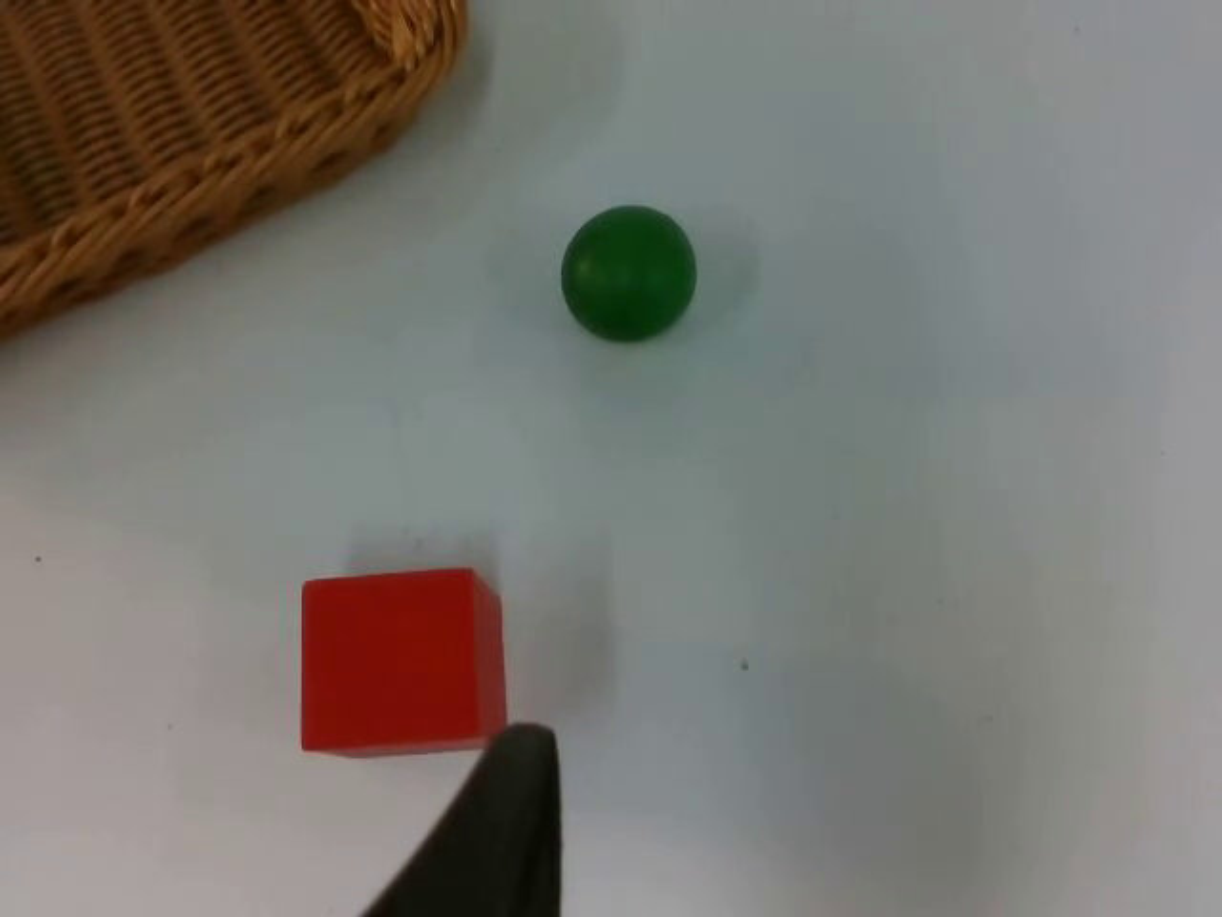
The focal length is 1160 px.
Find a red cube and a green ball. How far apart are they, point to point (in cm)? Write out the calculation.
Red cube: at (403, 661), depth ~ 31.7 cm
Green ball: at (629, 276), depth ~ 35.9 cm
Difference in the image plane ~ 12.9 cm
Depth difference = 35.9 - 31.7 = 4.2 cm
Straight-line distance = sqrt(difference in the image plane**2 + depth difference**2) = sqrt(12.9**2 + 4.2**2) = 13.6 cm
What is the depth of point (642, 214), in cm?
36.6
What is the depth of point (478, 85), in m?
0.427
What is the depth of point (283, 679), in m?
0.370
